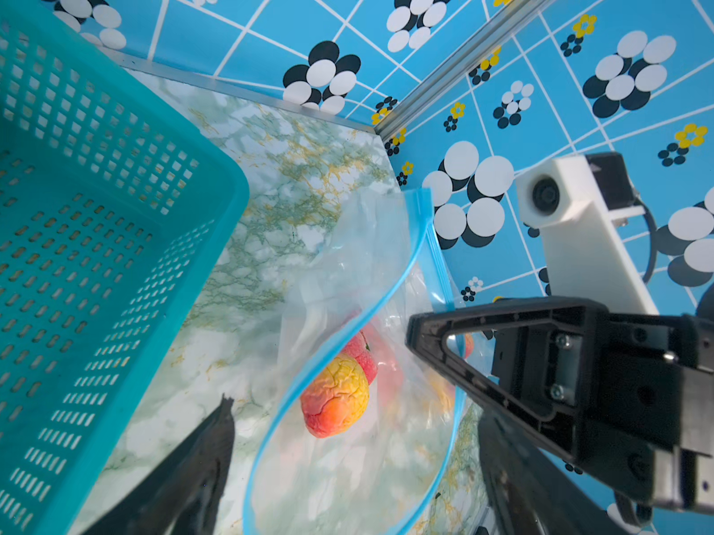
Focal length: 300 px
Q1. The peach at (334, 400) further away than the surface at (257, 176)?
A1. No.

Q2. Camera distance of the surface at (225, 103)?
A2. About 41.4 cm.

Q3. What distance separates the peach at (334, 400) from the surface at (78, 268)?
A3. About 24.5 cm.

Q4. What's the camera's distance to the surface at (488, 117)?
A4. About 61.0 cm.

Q5. How far into the scene is the surface at (78, 268), counting from the camera?
A5. About 25.6 cm.

Q6. Hey, which is nearer the camera, the surface at (206, 483) or the surface at (139, 240)?
A6. The surface at (206, 483).

